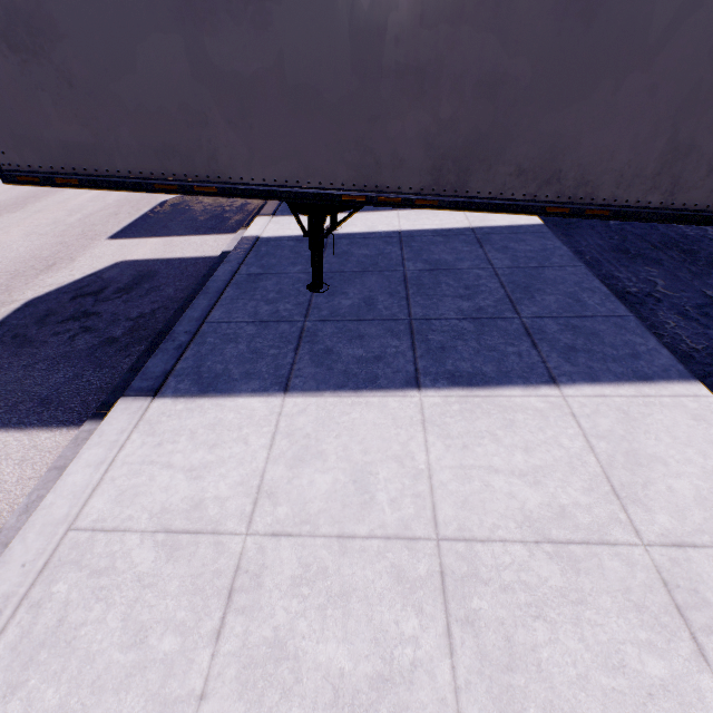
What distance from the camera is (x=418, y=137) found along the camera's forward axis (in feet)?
11.4

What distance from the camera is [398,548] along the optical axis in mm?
2250

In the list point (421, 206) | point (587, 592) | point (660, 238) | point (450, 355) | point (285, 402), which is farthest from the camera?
point (660, 238)

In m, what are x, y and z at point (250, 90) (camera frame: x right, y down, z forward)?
(-0.99, -2.47, 3.31)

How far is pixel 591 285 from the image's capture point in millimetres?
4551

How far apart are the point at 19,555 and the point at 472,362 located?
12.4 feet

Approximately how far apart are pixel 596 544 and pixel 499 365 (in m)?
1.67

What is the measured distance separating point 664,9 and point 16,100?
579cm

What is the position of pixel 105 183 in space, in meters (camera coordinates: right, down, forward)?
(-2.73, -1.88, 3.88)

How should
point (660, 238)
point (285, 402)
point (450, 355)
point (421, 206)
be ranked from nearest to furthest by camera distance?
point (285, 402) < point (450, 355) < point (421, 206) < point (660, 238)

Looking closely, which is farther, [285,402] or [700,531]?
[285,402]

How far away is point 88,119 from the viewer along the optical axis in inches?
139

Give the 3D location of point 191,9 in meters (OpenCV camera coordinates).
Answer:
(-1.38, -2.90, 2.97)

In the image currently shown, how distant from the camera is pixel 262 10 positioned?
296cm

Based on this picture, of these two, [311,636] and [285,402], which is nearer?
[311,636]

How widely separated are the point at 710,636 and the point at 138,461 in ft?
12.3

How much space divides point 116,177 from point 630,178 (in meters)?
5.38

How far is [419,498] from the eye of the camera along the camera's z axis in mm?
2496

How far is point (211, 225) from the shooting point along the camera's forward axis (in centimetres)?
778

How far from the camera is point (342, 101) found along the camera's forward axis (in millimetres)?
3330

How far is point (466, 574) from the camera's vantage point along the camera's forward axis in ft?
6.96

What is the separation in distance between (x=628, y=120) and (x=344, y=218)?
113 inches

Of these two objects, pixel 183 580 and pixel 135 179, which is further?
pixel 135 179
